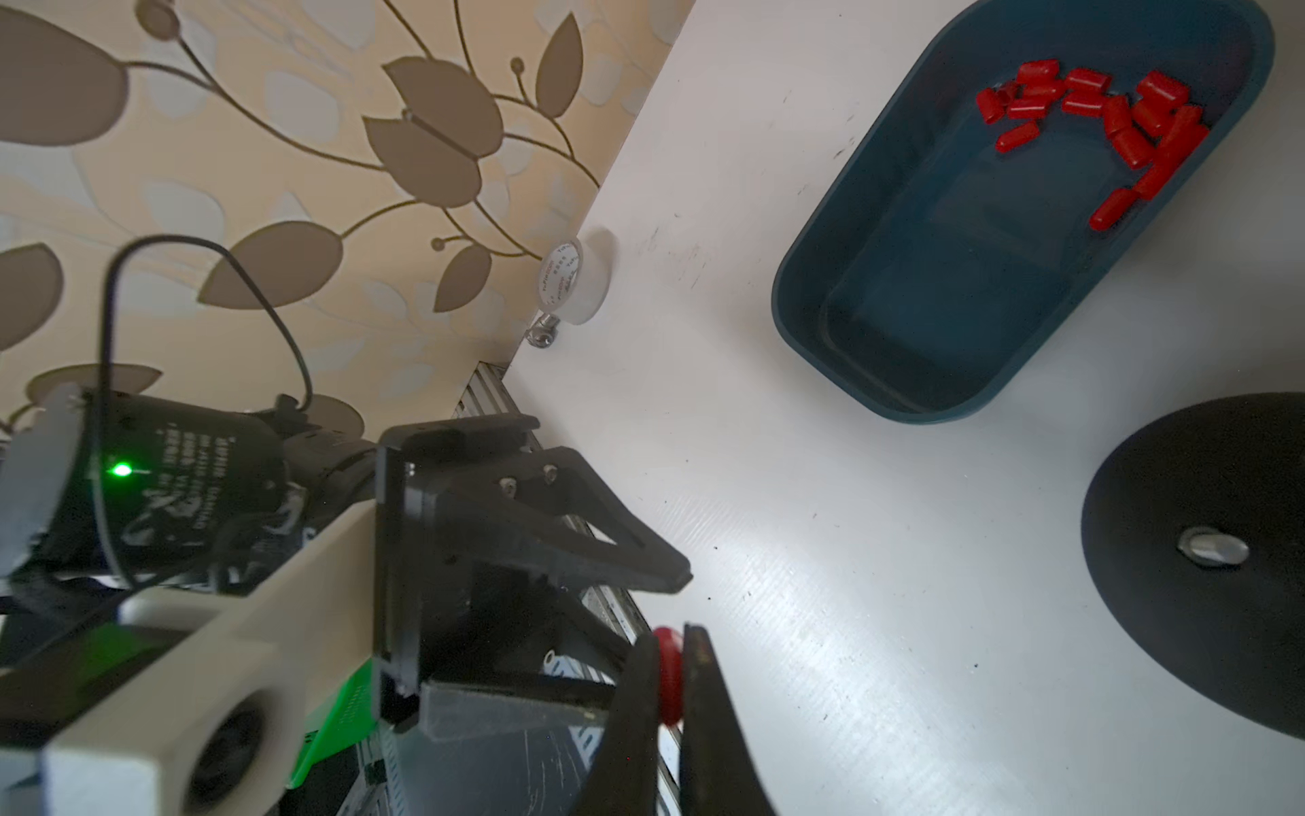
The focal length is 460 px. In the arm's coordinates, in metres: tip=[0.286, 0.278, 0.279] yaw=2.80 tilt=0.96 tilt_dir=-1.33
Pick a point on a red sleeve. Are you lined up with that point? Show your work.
Red sleeve: at (667, 678)
Going straight down, the gripper lands at: (923, 583)
Gap right in the image ≈ 0.007 m (as if seen from straight overhead; perspective puts the point's pixel left of the landing spot)
Gap up in the image ≈ -0.001 m
Image right, in the arm's axes = (cos(yaw), sin(yaw)) = (cos(2.80), sin(2.80)) = (-0.942, 0.335)
Image up, in the arm's axes = (-sin(yaw), cos(yaw)) = (-0.335, -0.942)
Move = gap right × image right + gap up × image up = 0.007 × (-0.942, 0.335) + (-0.001) × (-0.335, -0.942) = (-0.006, 0.003) m
Goal = tip + move = (0.286, 0.278) + (-0.006, 0.003) = (0.280, 0.281) m
Length of the move = √((-0.006)² + 0.003²) = 0.007 m
Lined up (within 0.02 m)? 0.007 < 0.02, so yes
